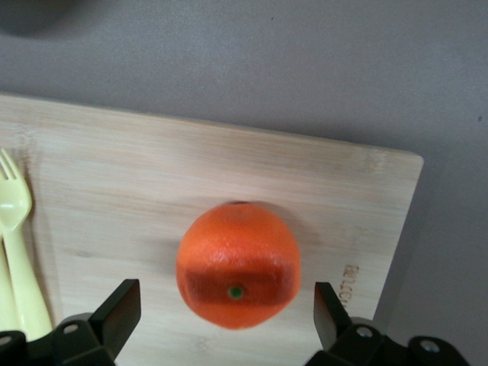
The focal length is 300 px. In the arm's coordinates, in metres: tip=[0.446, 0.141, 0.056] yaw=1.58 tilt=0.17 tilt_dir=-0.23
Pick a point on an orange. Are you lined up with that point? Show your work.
Orange: pixel (238, 264)
Where the gripper would land: (227, 297)
Offset right in the picture ≈ 0.006 m
Offset up in the picture ≈ 0.023 m
Picture right, in the arm's axes = (cos(yaw), sin(yaw)) = (cos(1.58), sin(1.58)) = (-0.009, 1.000)
Picture up, in the arm's axes = (-sin(yaw), cos(yaw)) = (-1.000, -0.009)
Move = offset right · picture right + offset up · picture up = 0.006 · (-0.009, 1.000) + 0.023 · (-1.000, -0.009) = (-0.023, 0.006) m
Goal = tip + move = (0.446, 0.141) + (-0.023, 0.006) = (0.423, 0.147) m
Length of the move = √((-0.023)² + 0.006²) = 0.024 m
Lined up (within 0.02 m)? 0.024 ≥ 0.02, so no
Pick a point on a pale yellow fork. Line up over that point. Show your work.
Pale yellow fork: pixel (15, 260)
Where the gripper would land: (227, 297)
Offset right in the picture ≈ -0.160 m
Offset up in the picture ≈ -0.002 m
Picture right, in the arm's axes = (cos(yaw), sin(yaw)) = (cos(1.58), sin(1.58)) = (-0.009, 1.000)
Picture up, in the arm's axes = (-sin(yaw), cos(yaw)) = (-1.000, -0.009)
Move = offset right · picture right + offset up · picture up = -0.160 · (-0.009, 1.000) + (-0.002) · (-1.000, -0.009) = (0.003, -0.160) m
Goal = tip + move = (0.446, 0.141) + (0.003, -0.160) = (0.449, -0.019) m
Length of the move = √(0.003² + (-0.160)²) = 0.160 m
Already lined up (within 0.02 m)? 0.160 ≥ 0.02, so no
